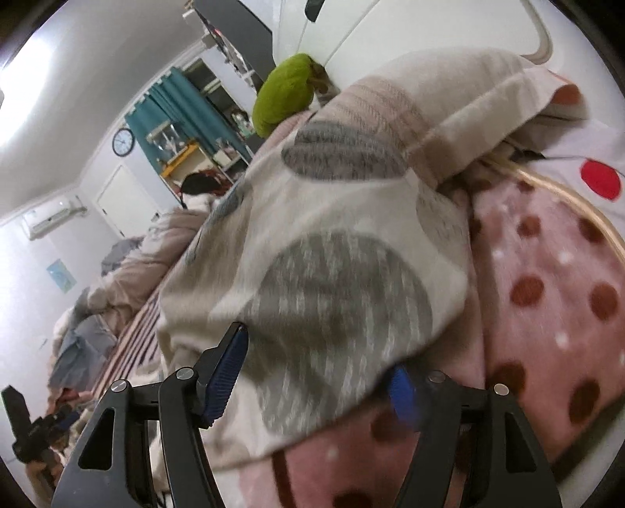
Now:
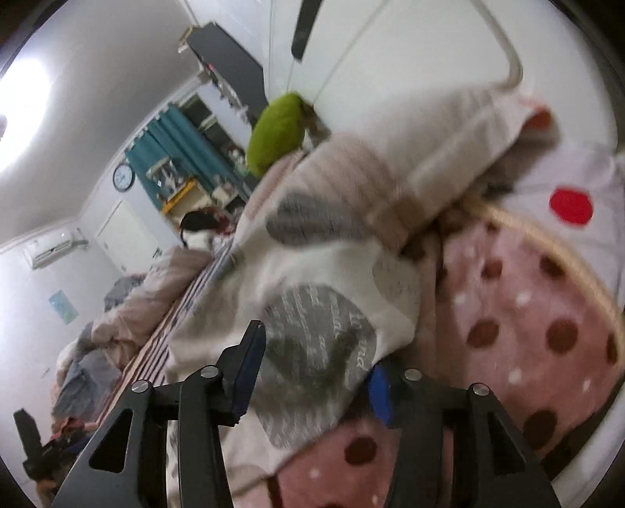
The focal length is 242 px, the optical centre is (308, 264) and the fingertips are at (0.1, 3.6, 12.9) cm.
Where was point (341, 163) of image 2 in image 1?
[368, 101]
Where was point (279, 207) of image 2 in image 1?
[297, 137]
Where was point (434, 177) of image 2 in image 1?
[467, 127]
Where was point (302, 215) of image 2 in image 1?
[326, 142]
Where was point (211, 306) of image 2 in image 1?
[210, 253]
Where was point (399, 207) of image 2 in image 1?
[431, 153]
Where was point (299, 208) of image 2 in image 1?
[321, 135]
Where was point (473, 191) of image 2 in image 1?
[501, 152]
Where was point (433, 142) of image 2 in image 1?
[465, 93]
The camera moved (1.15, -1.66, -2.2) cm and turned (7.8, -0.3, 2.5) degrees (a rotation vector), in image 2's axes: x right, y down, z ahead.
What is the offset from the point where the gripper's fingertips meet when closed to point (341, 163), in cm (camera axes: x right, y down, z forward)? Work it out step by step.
Match in image 1: (368, 101)
Lens distortion: too large to triangulate
Depth ≈ 16.7 cm
Right of the camera ≈ 2.4 cm
Down from the camera ≈ -7.5 cm
From the fingertips = (right, down, depth) - fingertips = (2.4, -7.5, 16.7) - (0.1, 3.6, 12.9) = (2.3, -11.1, 3.8) cm
Is that point where the fingertips would close? no
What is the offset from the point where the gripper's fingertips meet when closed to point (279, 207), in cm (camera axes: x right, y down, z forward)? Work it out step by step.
Match in image 1: (297, 137)
Lens distortion: too large to triangulate
Depth ≈ 14.1 cm
Right of the camera = (x - centre x) * depth / focal length = (279 - 308) * 14.1 / 242 = -1.7 cm
Down from the camera = (y - centre y) * depth / focal length = (207 - 264) * 14.1 / 242 = -3.3 cm
From the fingertips = (right, down, depth) - fingertips = (-1.7, -3.3, 14.1) - (0.1, 3.6, 12.9) = (-1.8, -6.9, 1.2) cm
Is that point where the fingertips would close? no
